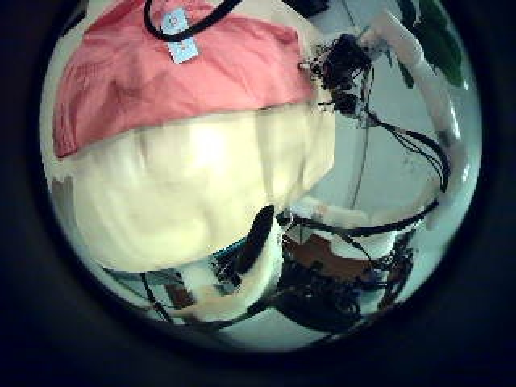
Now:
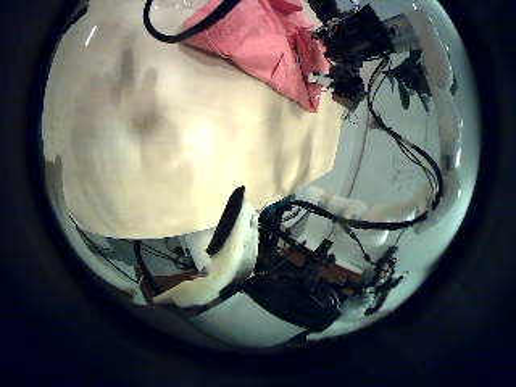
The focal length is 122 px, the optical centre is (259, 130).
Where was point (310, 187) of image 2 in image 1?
[305, 198]
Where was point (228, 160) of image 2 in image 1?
[177, 215]
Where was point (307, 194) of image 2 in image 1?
[301, 208]
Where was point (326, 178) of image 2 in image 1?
[332, 167]
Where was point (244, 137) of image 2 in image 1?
[185, 193]
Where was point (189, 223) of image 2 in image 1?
[171, 260]
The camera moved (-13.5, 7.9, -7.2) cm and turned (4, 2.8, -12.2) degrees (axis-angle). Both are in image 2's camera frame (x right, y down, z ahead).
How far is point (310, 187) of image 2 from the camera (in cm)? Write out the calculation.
In image 1: (305, 198)
Lens distortion: too large to triangulate
Depth ≈ 48.9 cm
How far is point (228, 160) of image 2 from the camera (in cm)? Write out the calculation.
In image 1: (177, 215)
Lens distortion: too large to triangulate
Depth ≈ 22.5 cm
